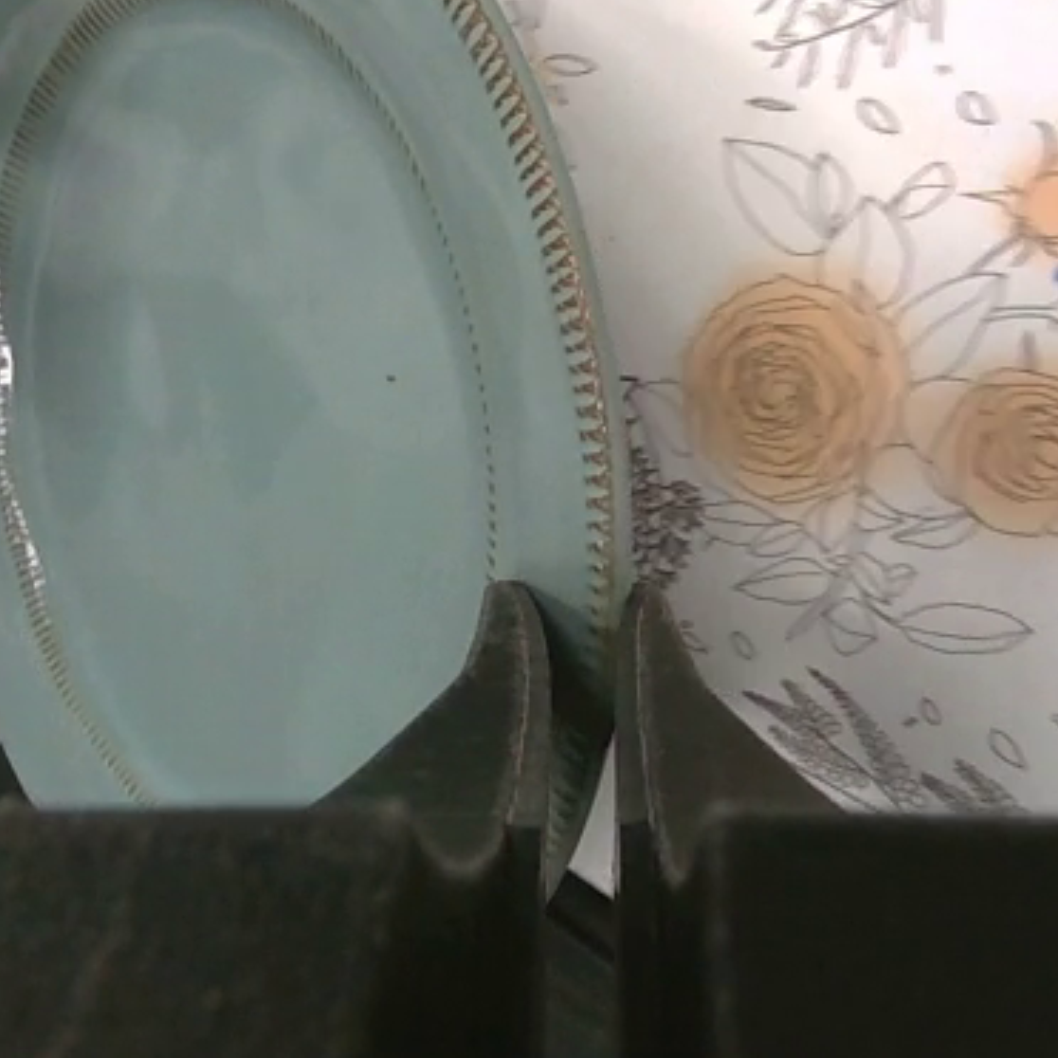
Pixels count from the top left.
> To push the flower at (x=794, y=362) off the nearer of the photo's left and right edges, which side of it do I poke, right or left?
left
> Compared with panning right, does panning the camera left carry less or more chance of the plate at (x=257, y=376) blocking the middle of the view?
more
